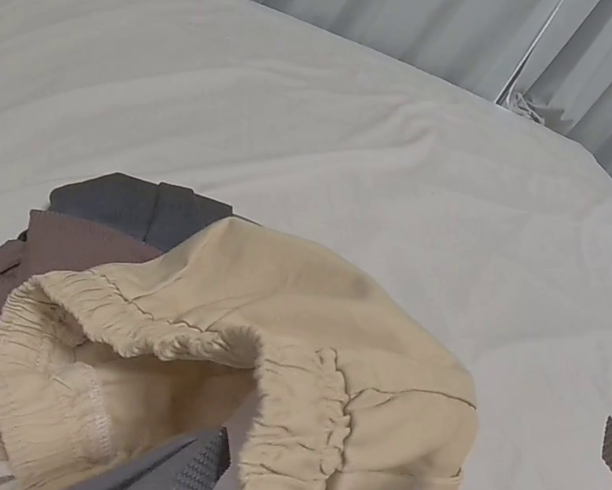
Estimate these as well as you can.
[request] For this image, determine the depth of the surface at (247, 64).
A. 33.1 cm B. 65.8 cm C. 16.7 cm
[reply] B
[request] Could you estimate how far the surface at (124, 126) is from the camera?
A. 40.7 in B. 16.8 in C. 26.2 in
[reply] B
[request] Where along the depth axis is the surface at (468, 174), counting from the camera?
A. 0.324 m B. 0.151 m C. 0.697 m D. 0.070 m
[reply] C
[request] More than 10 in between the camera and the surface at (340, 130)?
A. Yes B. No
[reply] A
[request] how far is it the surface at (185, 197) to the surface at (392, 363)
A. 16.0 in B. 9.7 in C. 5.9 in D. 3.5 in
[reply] B
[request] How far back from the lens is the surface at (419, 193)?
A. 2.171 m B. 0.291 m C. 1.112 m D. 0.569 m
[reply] D
